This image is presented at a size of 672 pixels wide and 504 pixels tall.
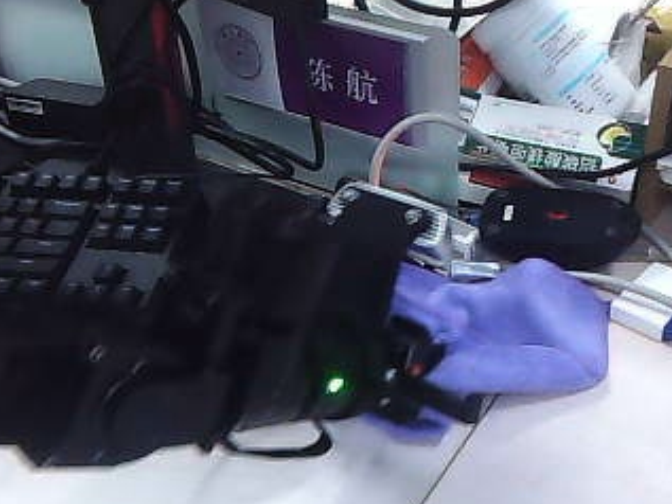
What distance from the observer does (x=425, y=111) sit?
0.675m

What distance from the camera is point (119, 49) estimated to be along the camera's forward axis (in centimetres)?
70.4

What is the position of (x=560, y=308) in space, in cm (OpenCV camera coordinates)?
(14.3, 3.5, 60.4)

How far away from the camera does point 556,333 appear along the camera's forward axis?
0.593 meters

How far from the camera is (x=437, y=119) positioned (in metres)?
0.672

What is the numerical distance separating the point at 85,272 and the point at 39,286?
0.103 feet

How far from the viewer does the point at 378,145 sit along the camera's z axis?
663 millimetres

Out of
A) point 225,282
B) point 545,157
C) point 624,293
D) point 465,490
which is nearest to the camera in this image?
point 225,282

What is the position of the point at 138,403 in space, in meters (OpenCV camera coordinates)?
(-0.082, 0.063, 0.402)

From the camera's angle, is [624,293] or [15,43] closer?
[624,293]

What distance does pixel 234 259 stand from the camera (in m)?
0.433

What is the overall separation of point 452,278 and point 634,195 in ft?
0.466

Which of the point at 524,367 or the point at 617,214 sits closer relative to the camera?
the point at 524,367

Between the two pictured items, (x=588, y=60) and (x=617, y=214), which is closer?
(x=617, y=214)

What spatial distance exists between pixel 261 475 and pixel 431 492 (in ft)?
0.332

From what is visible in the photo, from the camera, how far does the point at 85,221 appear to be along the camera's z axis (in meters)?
0.698

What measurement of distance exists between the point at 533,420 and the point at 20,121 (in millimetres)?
525

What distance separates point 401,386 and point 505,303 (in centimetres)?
12.0

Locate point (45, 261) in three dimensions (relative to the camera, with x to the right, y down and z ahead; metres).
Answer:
(-0.198, 0.007, 0.673)

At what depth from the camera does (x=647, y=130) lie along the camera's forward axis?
68.5 cm

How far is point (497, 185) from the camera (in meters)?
0.711

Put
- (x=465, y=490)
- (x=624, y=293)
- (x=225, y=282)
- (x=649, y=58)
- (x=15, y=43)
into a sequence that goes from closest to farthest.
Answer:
(x=225, y=282) → (x=465, y=490) → (x=624, y=293) → (x=649, y=58) → (x=15, y=43)

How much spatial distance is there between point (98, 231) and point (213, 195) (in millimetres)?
111
